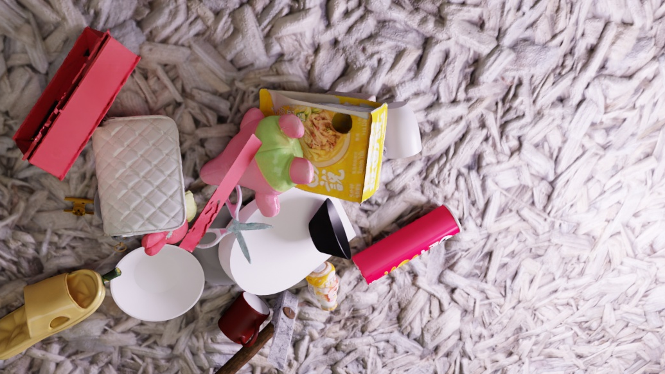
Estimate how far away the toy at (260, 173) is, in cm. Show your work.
Edge pixels: (201, 179), (302, 123)
Real span ≈ 19.5 cm
Apparent span = √((302 − 201)² + (179 − 123)²) = 115 px
Focal length ≈ 590 px
Depth = focal length × real span / apparent span = 590 × 19.5 / 115 = 100.0 cm
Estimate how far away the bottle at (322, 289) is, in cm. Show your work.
Edge pixels: (326, 261), (326, 310)
Real span ≈ 10.2 cm
Apparent span = 310 − 261 = 49 px
Depth = focal length × real span / apparent span = 590 × 10.2 / 49 = 122.8 cm
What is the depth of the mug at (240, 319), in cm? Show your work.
Edge pixels: (256, 295), (230, 340)
Real span ≈ 10.4 cm
Apparent span = √((256 − 230)² + (340 − 295)²) = 52 px
Depth = focal length × real span / apparent span = 590 × 10.4 / 52 = 118.0 cm
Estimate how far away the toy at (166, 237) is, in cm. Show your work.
Edge pixels: (195, 202), (146, 253)
Real span ≈ 12.8 cm
Apparent span = √((195 − 146)² + (253 − 202)²) = 71 px
Depth = focal length × real span / apparent span = 590 × 12.8 / 71 = 106.4 cm
